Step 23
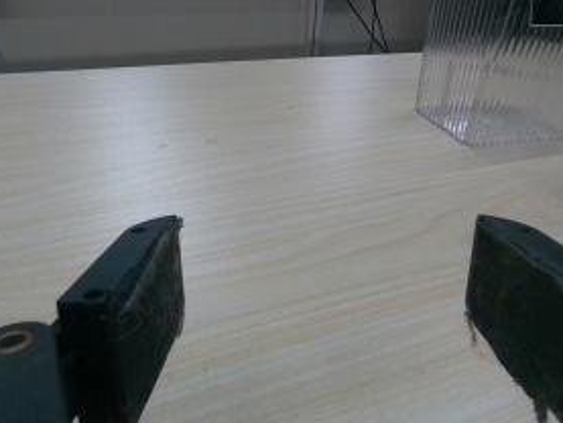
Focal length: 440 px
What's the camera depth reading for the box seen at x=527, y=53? Approx. 281 millimetres
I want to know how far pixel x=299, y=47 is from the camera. Approx. 1658 millimetres
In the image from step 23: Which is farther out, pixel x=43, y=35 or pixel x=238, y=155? Pixel x=43, y=35
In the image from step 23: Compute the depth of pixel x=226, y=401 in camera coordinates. Approx. 142 millimetres
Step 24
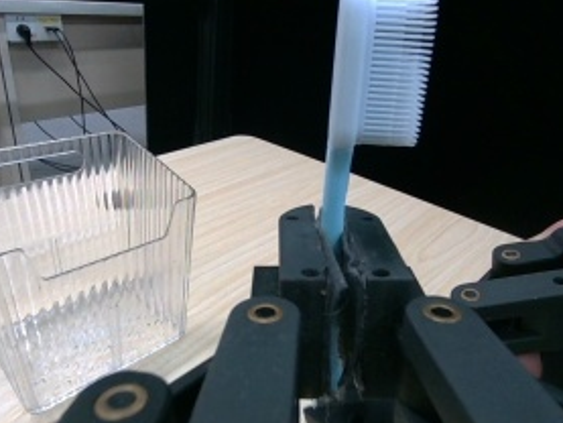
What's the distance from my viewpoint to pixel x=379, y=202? Approx. 487 millimetres
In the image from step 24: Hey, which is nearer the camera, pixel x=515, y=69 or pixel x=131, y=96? Pixel x=515, y=69
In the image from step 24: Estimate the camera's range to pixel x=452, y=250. Approx. 413 millimetres
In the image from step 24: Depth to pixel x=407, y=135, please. Approx. 90 millimetres
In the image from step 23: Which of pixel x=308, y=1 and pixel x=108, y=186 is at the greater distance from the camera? Pixel x=308, y=1
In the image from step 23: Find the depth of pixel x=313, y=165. Approx. 284 millimetres
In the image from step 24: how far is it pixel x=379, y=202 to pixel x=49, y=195 Approx. 329 millimetres
